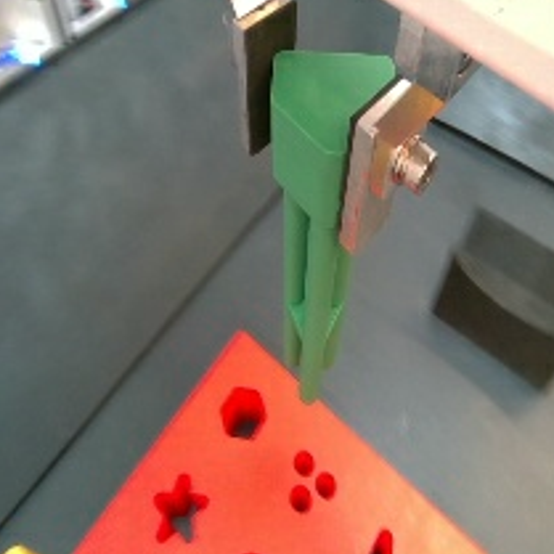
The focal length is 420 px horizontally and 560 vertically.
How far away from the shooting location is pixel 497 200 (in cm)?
51.1

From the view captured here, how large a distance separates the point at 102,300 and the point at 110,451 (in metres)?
0.103

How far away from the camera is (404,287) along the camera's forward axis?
45.3 cm

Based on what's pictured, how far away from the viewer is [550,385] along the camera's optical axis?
0.383 meters

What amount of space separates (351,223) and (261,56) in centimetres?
5.0

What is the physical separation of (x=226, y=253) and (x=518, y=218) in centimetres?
35.3

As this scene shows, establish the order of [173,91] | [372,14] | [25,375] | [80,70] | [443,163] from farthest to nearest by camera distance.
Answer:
[372,14] → [443,163] → [173,91] → [80,70] → [25,375]

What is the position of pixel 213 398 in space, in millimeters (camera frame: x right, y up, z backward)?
(-52, -75, -345)

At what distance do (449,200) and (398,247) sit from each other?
0.094 m

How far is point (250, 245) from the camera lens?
0.485m

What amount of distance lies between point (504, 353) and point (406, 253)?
0.427 ft

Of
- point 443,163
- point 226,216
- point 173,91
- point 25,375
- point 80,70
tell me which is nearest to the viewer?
point 25,375

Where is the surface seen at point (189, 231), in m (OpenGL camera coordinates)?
(-0.093, 0.036, -0.445)

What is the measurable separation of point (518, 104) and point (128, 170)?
48.3 cm

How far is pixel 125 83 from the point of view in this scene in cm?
40.9

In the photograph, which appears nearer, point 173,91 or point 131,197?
point 131,197

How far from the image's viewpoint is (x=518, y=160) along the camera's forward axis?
529mm

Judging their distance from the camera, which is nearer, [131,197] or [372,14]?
[131,197]

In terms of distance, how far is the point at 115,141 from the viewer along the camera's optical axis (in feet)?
1.318

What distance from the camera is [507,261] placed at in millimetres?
446

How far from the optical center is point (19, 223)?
354 mm

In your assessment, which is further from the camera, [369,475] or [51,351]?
[51,351]

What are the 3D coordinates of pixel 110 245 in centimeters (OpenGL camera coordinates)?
(-15.9, 2.3, -39.8)
